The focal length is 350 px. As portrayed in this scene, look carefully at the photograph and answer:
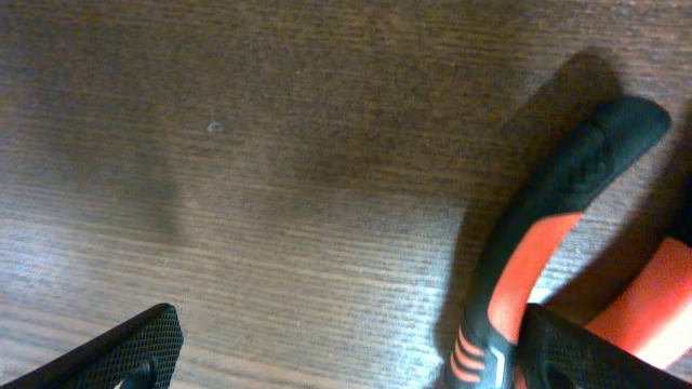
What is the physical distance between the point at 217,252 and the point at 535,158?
0.317 ft

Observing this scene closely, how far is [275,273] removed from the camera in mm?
111

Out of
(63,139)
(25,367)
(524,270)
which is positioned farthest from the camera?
(25,367)

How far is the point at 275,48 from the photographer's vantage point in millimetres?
92

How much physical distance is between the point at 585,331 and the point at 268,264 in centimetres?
8.4

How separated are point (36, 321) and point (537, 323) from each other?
0.562 ft

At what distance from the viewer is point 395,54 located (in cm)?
8.8

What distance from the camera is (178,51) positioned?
0.312 ft

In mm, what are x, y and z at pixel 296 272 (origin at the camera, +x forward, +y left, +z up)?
(110, 14, -25)

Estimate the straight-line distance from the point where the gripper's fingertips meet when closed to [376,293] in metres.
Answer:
0.02

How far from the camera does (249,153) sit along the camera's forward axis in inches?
3.97

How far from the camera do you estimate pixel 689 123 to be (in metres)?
0.08

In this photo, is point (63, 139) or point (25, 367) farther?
point (25, 367)

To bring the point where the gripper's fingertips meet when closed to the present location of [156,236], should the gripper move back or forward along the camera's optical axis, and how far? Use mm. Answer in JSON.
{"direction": "forward", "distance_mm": 19}

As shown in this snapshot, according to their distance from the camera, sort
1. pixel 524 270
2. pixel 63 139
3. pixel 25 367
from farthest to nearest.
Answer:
pixel 25 367, pixel 63 139, pixel 524 270

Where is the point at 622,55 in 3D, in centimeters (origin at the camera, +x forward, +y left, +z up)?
(8.2, -6.6, 3.2)

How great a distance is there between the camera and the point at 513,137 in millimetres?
90

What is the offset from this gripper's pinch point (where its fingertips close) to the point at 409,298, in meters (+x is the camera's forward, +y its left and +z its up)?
(0.013, -0.021, 0.002)

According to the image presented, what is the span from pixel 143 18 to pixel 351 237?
83 millimetres

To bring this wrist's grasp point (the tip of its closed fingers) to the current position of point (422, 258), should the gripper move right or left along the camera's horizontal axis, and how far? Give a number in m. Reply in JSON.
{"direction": "right", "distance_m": 0.023}

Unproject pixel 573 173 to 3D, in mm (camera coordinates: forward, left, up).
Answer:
(81, -54, 5)

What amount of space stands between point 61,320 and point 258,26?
13.0 centimetres

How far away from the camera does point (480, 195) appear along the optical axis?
9.5cm

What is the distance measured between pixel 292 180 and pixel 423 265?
1.80 inches

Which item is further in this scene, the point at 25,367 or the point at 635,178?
the point at 25,367

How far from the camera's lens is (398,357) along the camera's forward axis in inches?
4.49
